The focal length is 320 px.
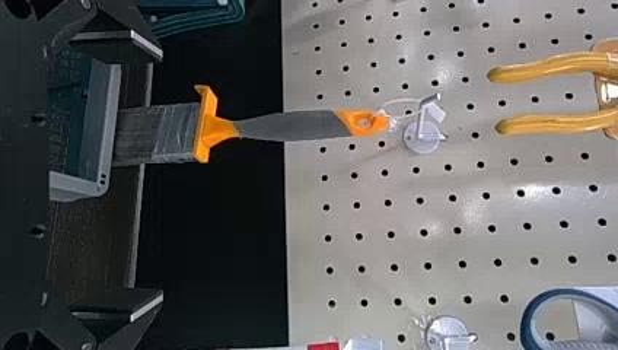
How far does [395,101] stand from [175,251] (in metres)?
0.333

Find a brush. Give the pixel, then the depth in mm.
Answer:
[290, 126], 230 mm

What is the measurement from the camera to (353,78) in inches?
13.39

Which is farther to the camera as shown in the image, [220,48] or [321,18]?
[220,48]

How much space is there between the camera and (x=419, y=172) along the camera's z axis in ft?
1.053

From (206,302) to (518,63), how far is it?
1.463 feet

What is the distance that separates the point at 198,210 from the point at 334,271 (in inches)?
8.01

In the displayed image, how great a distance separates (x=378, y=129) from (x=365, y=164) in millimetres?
104

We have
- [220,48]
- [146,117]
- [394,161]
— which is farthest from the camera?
[220,48]

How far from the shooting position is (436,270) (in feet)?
0.984

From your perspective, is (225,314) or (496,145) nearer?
(496,145)

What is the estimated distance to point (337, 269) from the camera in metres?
0.315

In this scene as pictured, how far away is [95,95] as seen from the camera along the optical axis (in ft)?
0.874

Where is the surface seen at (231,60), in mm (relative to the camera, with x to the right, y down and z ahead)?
(-117, -159, 444)

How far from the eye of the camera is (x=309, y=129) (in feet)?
0.748

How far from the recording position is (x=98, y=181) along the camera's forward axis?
0.815ft

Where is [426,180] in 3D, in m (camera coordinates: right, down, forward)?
(0.113, 0.007, 0.318)

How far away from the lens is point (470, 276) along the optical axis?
0.294 metres
